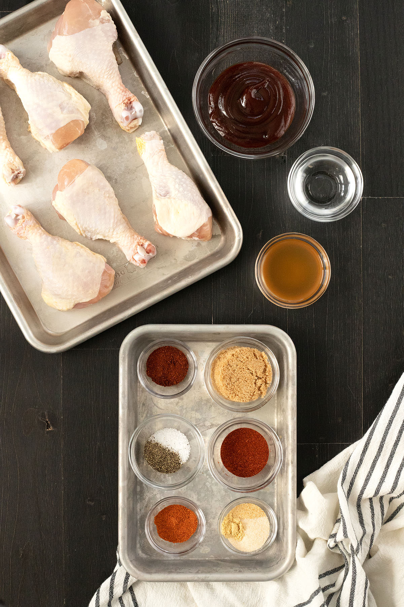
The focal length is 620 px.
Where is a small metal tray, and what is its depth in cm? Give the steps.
Pixel: (203, 483)
Opposite edges: (203, 579), (205, 324)
Span in the image = √((205 - 203)² + (579 - 324)²) = 255 px
True span ≈ 24.0 cm
Depth = focal length · true span / span in the image = 620 · 24.0 / 255 = 58.4 cm
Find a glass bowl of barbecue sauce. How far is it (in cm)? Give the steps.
Pixel: (253, 97)
Opposite edges: (196, 76), (309, 119)
Span in the image = √((309 - 196)² + (119 - 76)²) = 121 px
True span ≈ 11.5 cm
Depth = focal length · true span / span in the image = 620 · 11.5 / 121 = 58.9 cm
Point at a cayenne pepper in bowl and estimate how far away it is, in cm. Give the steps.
Pixel: (244, 455)
Opposite edges: (207, 450), (282, 459)
Span in the image = √((282 - 207)² + (459 - 450)²) = 76 px
True span ≈ 7.1 cm
Depth = focal length · true span / span in the image = 620 · 7.1 / 76 = 57.9 cm
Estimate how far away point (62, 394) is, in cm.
60.4
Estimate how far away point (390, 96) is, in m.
0.613
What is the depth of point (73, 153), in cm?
59.3
